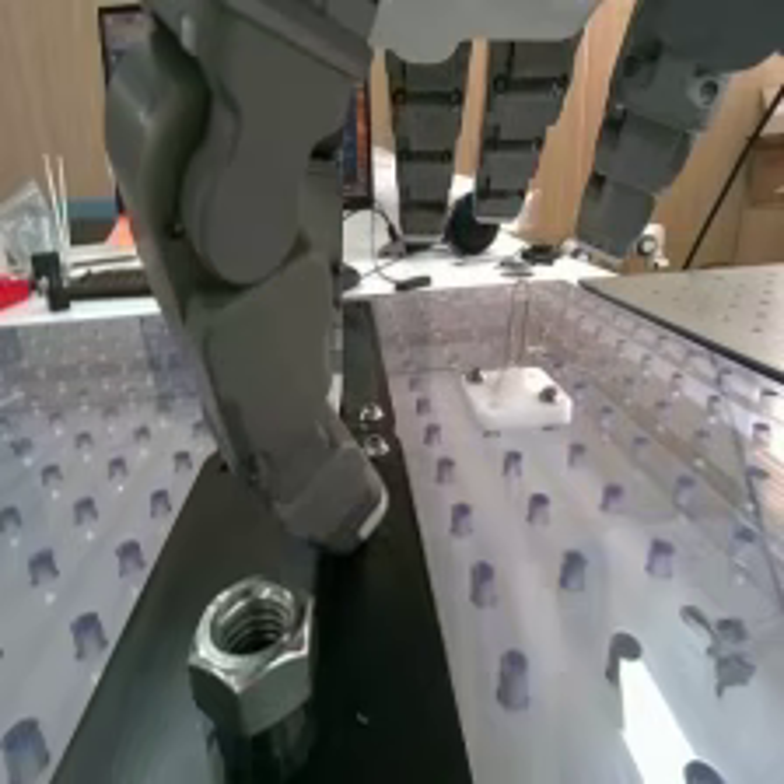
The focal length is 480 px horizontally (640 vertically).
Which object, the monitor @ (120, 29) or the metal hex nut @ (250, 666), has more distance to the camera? The monitor
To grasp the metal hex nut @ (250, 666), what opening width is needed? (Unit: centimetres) 1.8 centimetres
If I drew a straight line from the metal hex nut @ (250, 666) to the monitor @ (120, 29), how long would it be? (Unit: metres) 1.160 metres
